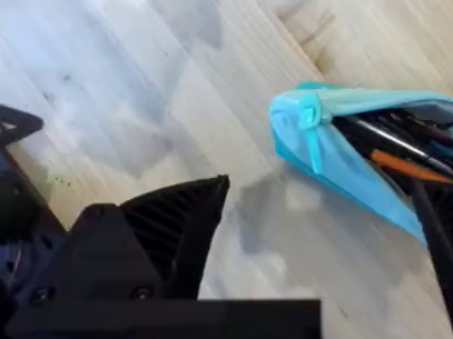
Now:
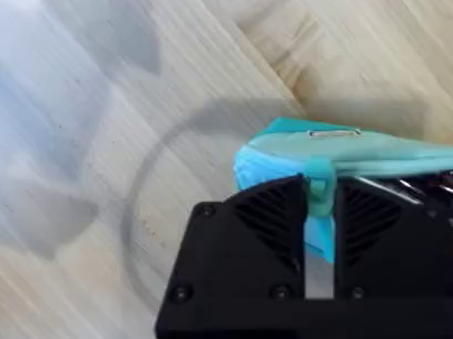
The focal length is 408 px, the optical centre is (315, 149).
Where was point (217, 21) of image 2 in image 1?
[263, 13]
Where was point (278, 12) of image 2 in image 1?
[307, 7]
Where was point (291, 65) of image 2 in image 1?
[314, 44]
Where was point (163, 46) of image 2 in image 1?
[224, 30]
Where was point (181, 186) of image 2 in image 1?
[231, 130]
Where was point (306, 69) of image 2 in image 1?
[326, 48]
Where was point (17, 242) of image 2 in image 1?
[117, 165]
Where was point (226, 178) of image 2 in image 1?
[263, 126]
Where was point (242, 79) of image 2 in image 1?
[278, 54]
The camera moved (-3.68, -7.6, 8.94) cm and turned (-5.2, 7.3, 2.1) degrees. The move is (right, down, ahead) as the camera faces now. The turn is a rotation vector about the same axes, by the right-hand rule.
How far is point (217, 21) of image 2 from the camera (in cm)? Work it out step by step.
Same point in image 1: (263, 13)
Lens distortion: small
Without the rotation = (263, 13) rotated by (5.2, -7.3, -2.1) degrees = (200, -31)
Disparity in y = -31 − 21 = -52 px
Pixels from centre = -31 − 149 = -180 px
Depth = (focal length × move down − pixels from centre × move ahead) / disparity = (408 × (-7.6) − (-180) × 8.94) / (-52) = (-3100.8 − (-1609.2)) / (-52) = -1491.6 / (-52) = 28.7 cm
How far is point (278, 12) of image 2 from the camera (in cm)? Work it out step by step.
Same point in image 1: (307, 7)
Lens distortion: small
Without the rotation = (307, 7) rotated by (5.2, -7.3, -2.1) degrees = (247, -37)
Disparity in y = -37 − 12 = -49 px
Pixels from centre = -37 − 149 = -186 px
Depth = (focal length × move down − pixels from centre × move ahead) / disparity = (408 × (-7.6) − (-186) × 8.94) / (-49) = (-3100.8 − (-1662.84)) / (-49) = -1437.96 / (-49) = 29.3 cm
